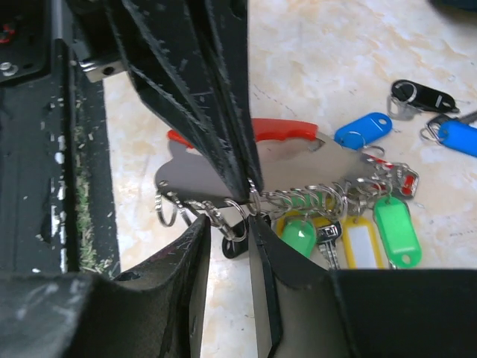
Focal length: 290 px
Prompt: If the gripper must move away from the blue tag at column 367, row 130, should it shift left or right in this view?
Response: Left.

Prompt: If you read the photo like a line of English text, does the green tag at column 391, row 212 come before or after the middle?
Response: After.

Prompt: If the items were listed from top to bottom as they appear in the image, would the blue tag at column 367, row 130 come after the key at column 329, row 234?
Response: No.

